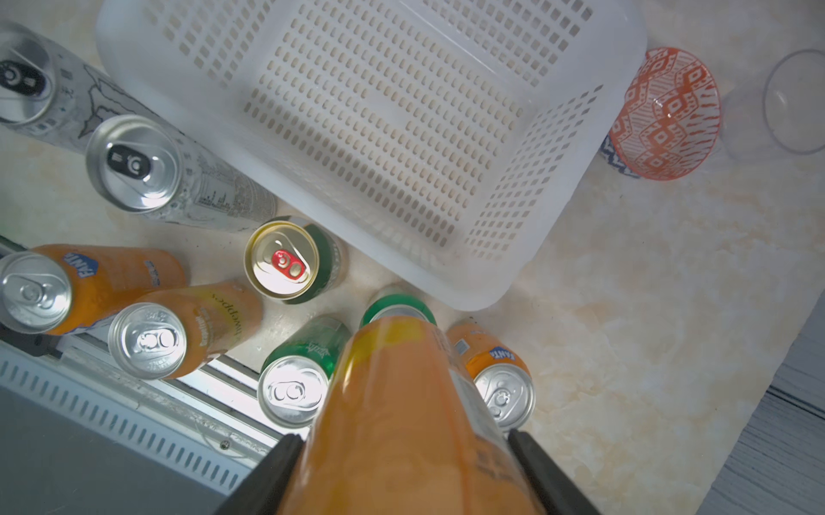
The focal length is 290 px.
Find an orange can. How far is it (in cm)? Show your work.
Location: (64, 285)
Edge pixels: (93, 246), (93, 327)
Size in pixels = 327 − 246 = 81 px
Actual size ≈ 5.9 cm
Depth = focal length × actual size / size in pixels = 290 × 5.9 / 81 = 21.1 cm
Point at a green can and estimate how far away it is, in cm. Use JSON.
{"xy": [299, 367], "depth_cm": 21.5}
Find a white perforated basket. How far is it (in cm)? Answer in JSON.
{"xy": [422, 119], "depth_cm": 31.9}
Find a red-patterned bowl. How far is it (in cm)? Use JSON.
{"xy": [666, 125], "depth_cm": 31.4}
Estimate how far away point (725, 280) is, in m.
0.352
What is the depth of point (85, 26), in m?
0.296
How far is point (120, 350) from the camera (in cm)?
20.6
